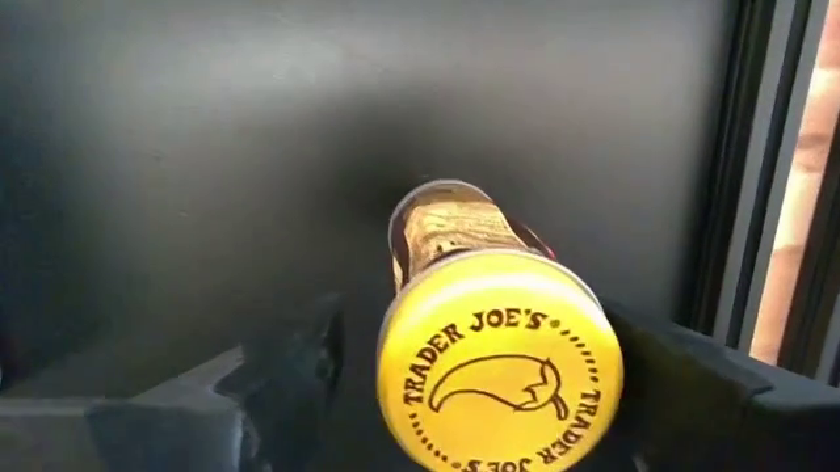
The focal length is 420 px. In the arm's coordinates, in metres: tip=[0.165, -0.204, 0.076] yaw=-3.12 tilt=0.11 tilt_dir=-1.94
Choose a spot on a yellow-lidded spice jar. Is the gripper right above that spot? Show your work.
Yellow-lidded spice jar: at (499, 374)
Spot straight below the gripper: (465, 309)
Gap right in the image ≈ 0.001 m
Gap up in the image ≈ 0.003 m
Image right, in the arm's axes = (cos(yaw), sin(yaw)) = (cos(-3.12), sin(-3.12)) = (-1.000, -0.022)
Image up, in the arm's axes = (-sin(yaw), cos(yaw)) = (0.022, -1.000)
Move = gap right × image right + gap up × image up = 0.001 × (-1.000, -0.022) + 0.003 × (0.022, -1.000) = (-0.001, -0.003) m
New position = tip + move = (0.165, -0.204) + (-0.001, -0.003) = (0.164, -0.207) m
Distance to move = √((-0.001)² + (-0.003)²) = 0.003 m
Lined up (within 0.02 m)? 0.003 < 0.02, so yes
